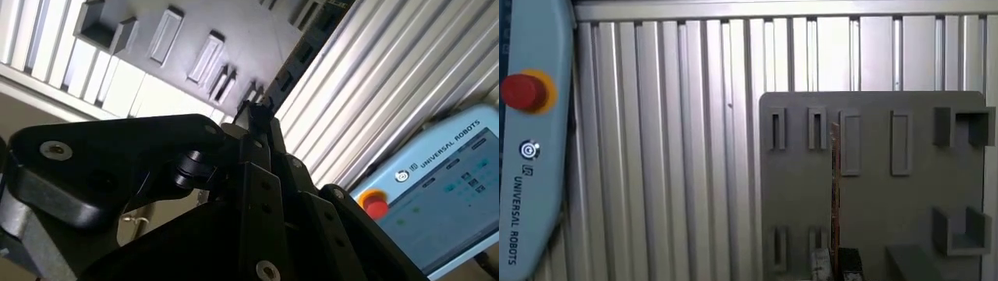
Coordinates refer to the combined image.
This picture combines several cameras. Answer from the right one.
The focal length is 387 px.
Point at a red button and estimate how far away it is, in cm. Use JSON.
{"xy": [523, 92], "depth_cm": 30.4}
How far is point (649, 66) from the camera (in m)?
0.35
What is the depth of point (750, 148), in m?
0.36
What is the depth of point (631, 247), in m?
0.37
